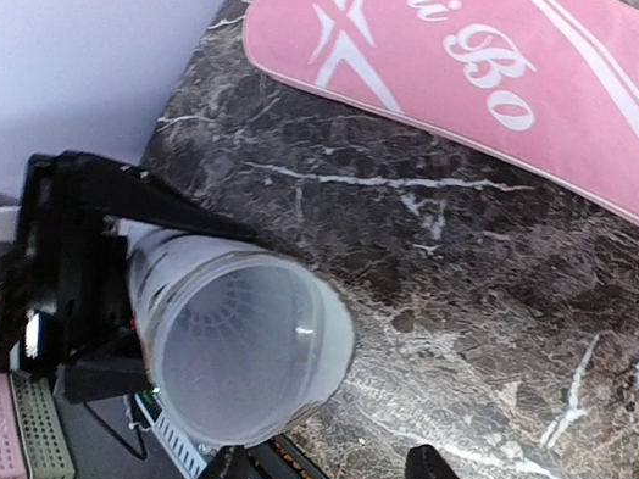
From where the picture was taken, the point at column 518, row 327 is about 0.221 meters away.
Relative to the camera, the point at column 294, row 162 is deeper than the point at column 577, row 12 by 0.153 meters.
Relative to the camera, the point at column 133, row 146 sits at a depth of 0.621 meters.
Between the point at column 214, row 239 and the point at column 481, row 171, the lens is nearest to the point at column 214, row 239.
The real-world distance between the point at column 214, row 239 and the point at column 294, row 162 is approximately 0.232 meters.
